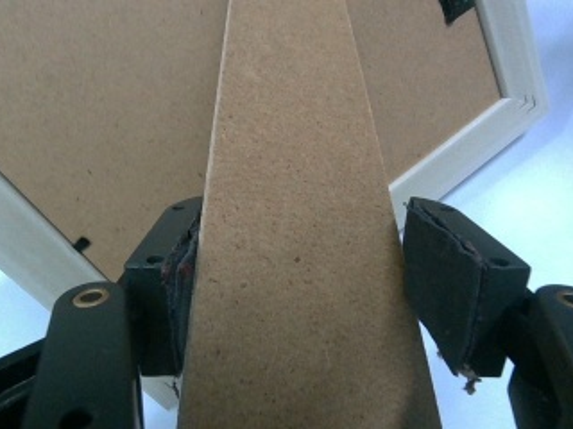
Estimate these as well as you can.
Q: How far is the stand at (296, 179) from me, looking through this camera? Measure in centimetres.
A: 10.0 centimetres
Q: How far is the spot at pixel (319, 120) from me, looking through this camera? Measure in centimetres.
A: 11.6 centimetres
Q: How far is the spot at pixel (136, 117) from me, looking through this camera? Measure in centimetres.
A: 15.8 centimetres
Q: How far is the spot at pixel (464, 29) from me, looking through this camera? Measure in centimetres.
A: 21.0 centimetres
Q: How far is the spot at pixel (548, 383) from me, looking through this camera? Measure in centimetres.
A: 6.4 centimetres
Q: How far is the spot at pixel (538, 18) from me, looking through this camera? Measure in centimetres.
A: 29.0 centimetres
